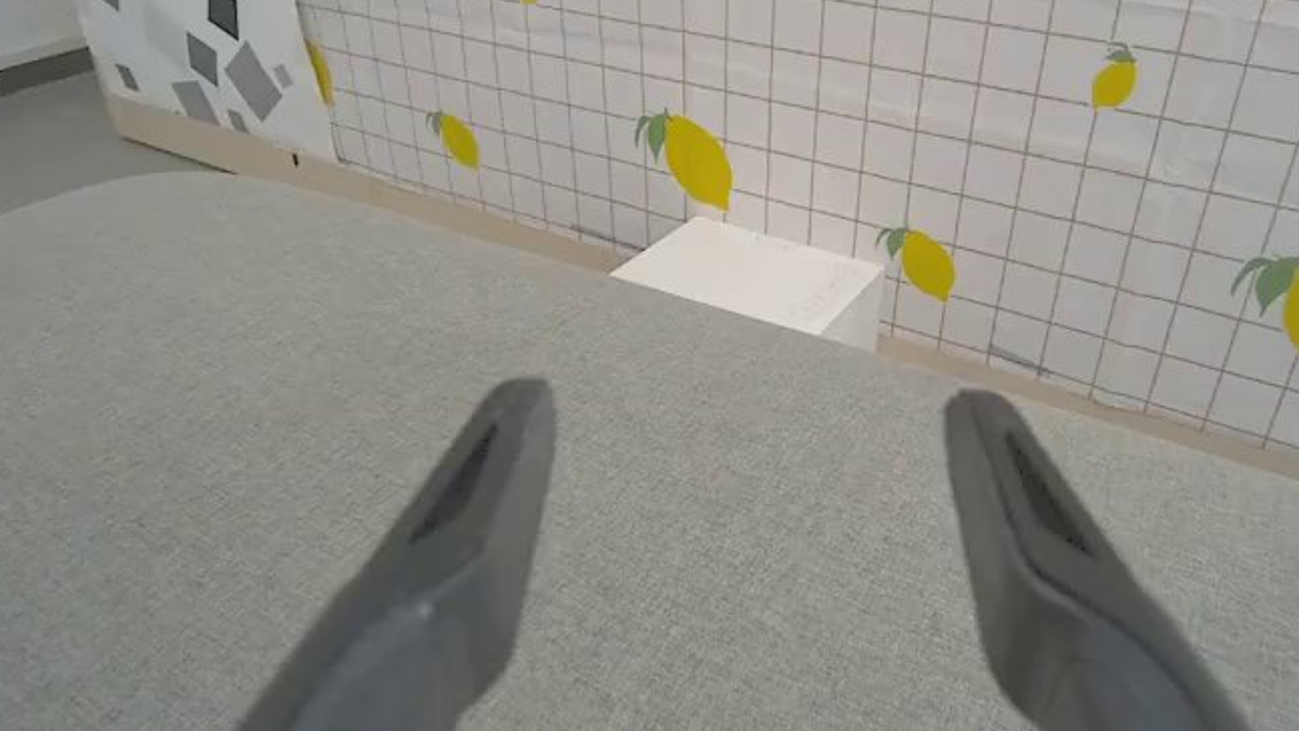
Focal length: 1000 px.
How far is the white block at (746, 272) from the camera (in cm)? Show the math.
True size ≈ 23.8 cm
Edges: (650, 247), (880, 308)
Apparent size = √((880 − 650)² + (308 − 247)²) = 238 px
Depth = focal length × true size / apparent size = 1000 × 23.8 / 238 = 100.0 cm
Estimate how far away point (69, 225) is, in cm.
54.8
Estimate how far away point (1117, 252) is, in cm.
84.2
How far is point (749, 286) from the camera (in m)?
0.934
